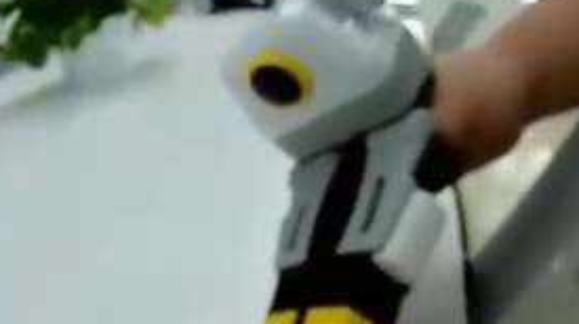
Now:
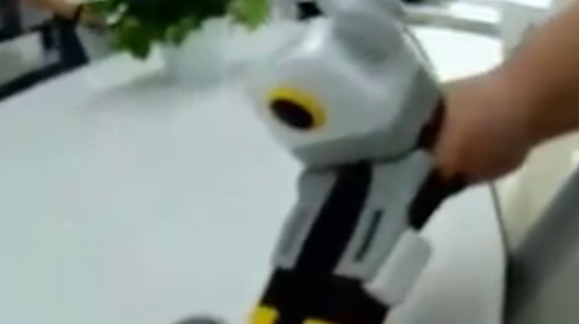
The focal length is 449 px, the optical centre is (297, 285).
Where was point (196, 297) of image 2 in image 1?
out of view
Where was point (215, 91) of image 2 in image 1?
[119, 96]
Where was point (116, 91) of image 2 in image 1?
[21, 102]
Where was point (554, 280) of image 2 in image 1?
[524, 301]
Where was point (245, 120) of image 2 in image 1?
[146, 128]
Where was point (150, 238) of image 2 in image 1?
[34, 290]
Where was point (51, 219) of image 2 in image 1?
out of view
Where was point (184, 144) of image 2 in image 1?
[78, 162]
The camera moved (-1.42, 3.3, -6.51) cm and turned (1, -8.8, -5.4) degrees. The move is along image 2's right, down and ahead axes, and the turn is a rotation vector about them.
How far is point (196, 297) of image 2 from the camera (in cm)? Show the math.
Same point in image 1: out of view, so can't triangulate
Estimated depth ≈ 30.3 cm
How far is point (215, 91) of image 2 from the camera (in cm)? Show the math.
Same point in image 1: (119, 96)
Lens distortion: too large to triangulate
Estimated depth ≈ 73.6 cm
